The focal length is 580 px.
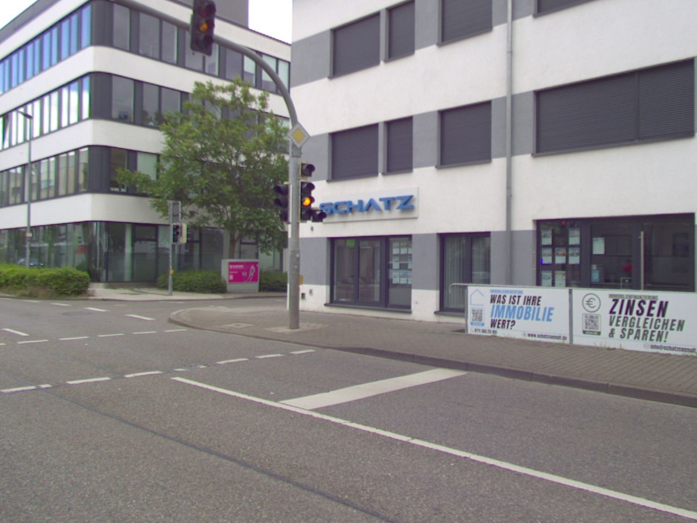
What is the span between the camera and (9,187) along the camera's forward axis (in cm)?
3891

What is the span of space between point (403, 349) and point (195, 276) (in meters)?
23.8

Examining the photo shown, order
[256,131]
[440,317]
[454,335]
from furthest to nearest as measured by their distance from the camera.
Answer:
1. [256,131]
2. [440,317]
3. [454,335]

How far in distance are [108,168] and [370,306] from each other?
64.0 ft

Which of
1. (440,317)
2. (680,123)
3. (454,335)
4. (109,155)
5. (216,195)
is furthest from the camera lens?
(109,155)

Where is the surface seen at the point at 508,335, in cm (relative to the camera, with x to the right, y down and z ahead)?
(286, 129, 1031)

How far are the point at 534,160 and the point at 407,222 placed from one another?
11.0ft

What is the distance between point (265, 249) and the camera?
30.7m

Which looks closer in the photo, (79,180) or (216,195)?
(216,195)

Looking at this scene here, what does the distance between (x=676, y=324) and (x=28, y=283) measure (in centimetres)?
2544

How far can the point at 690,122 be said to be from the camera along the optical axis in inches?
374

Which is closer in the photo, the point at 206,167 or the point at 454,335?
the point at 454,335

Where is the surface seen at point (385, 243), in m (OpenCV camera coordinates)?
(0.93, -0.42, 14.28)

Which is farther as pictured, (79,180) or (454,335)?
(79,180)

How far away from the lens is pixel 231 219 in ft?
94.2

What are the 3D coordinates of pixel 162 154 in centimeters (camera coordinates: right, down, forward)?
(-1012, -570, 3246)

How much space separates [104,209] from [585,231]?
2588cm

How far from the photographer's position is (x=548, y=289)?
11406 mm

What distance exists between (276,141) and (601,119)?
70.9 ft

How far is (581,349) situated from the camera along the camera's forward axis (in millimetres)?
9426

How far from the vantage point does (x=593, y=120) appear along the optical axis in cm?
1070

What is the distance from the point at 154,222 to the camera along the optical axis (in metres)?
32.1

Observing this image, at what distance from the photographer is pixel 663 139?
983 centimetres
